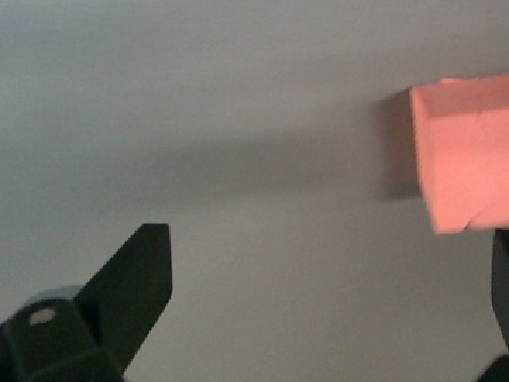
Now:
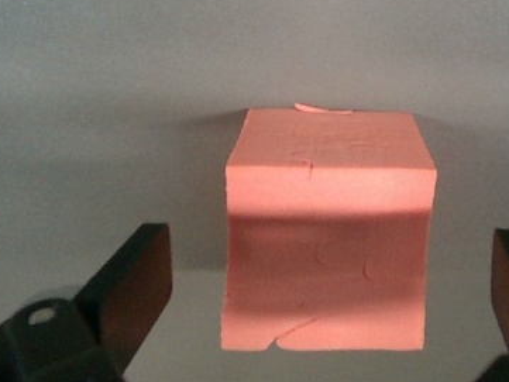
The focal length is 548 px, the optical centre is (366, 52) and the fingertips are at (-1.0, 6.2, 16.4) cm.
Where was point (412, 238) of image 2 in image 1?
out of view
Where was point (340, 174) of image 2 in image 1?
[497, 113]
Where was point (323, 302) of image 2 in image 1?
[494, 195]
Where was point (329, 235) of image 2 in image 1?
[493, 153]
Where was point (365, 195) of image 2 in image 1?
out of view
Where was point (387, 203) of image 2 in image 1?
out of view
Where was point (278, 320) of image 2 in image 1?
[469, 210]
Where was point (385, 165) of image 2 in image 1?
out of view
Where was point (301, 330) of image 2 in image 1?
[483, 214]
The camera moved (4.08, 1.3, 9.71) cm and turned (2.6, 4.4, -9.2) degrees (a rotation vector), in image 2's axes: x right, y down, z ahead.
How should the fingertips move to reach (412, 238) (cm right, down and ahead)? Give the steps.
Match in image 1: out of view, so can't triangulate
Estimated depth: about 15.7 cm
Right of the camera = (x - centre x) * depth / focal length = (412 - 366) * 15.7 / 548 = 1.3 cm
Down from the camera = (y - centre y) * depth / focal length = (238 - 52) * 15.7 / 548 = 5.3 cm
From the fingertips = (right, down, depth) - fingertips = (1.3, 5.3, 15.7) - (-1.0, 6.2, 16.4) = (2.3, -0.9, -0.7) cm
Between the fingers? maybe
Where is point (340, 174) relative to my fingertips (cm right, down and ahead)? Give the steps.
Match in image 1: (497, 113)
Lens distortion: small
With the camera's turn undone = (497, 113) rotated by (-2.6, -4.4, 9.2) degrees = (441, 154)
Shift in x = 441 - 340 = 101 px
Pixels from centre = 441 - 366 = 75 px
Depth = (focal length * move right - pixels from centre * move ahead) / shift = (548 * 4.08 - 75 * 9.71) / 101 = (2235.84 - 728.25) / 101 = 1507.59 / 101 = 14.9 cm
Right of the camera = (x - centre x) * depth / focal length = (340 - 366) * 14.9 / 548 = -0.7 cm
Down from the camera = (y - centre y) * depth / focal length = (174 - 52) * 14.9 / 548 = 3.3 cm
From the fingertips = (right, down, depth) - fingertips = (-0.7, 3.3, 14.9) - (-1.0, 6.2, 16.4) = (0.3, -2.9, -1.5) cm
Between the fingers? no
